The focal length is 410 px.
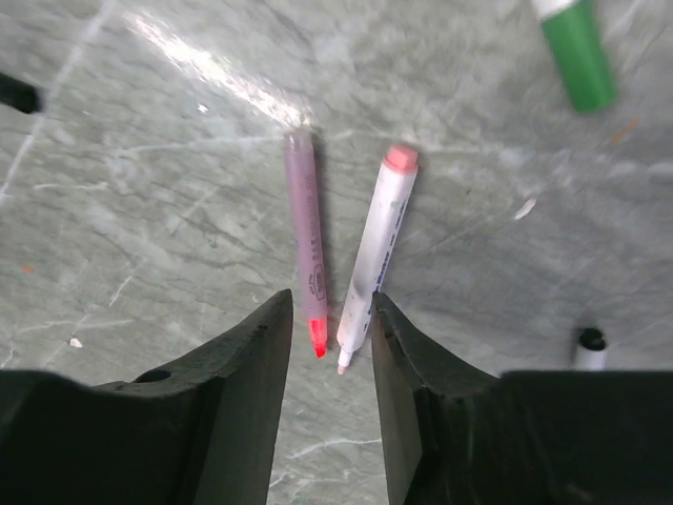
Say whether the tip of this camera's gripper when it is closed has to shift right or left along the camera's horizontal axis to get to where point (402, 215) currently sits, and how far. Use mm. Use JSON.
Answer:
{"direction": "right", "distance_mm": 27}

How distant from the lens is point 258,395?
3.84 inches

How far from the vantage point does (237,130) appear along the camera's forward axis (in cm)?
16.3

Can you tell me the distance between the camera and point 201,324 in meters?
0.218

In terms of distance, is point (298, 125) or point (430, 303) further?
point (430, 303)

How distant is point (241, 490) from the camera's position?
84mm

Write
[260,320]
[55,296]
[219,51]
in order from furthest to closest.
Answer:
[55,296]
[219,51]
[260,320]

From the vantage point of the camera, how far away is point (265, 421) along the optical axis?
107 mm

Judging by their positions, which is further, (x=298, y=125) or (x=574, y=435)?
(x=298, y=125)

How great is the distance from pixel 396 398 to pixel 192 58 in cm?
14.2

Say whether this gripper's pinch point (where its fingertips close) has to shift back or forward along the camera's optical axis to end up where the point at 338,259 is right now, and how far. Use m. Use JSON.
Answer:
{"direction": "forward", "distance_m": 0.029}

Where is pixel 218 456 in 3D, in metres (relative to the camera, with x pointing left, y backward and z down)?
(0.021, -0.069, 0.035)

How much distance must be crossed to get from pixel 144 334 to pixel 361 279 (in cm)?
13.9

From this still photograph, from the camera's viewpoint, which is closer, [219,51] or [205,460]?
[205,460]

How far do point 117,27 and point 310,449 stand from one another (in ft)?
0.757

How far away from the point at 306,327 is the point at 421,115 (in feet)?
0.367

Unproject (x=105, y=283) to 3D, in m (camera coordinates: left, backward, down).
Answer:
(0.129, -0.222, 0.018)

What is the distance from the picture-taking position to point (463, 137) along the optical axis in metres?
0.144

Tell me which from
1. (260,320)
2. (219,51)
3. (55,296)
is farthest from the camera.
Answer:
(55,296)

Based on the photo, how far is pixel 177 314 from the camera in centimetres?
21.9

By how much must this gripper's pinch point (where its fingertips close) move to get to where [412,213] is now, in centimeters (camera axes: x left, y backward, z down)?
(-3.2, -1.2, -3.3)

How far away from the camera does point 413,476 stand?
66mm

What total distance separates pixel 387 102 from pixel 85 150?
13.9 cm

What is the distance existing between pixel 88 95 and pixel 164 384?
15.6cm

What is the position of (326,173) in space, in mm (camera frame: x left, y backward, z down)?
(7, -162, -30)

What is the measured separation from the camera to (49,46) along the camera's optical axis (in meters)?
0.167

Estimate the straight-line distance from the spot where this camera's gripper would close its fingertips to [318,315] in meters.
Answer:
0.037
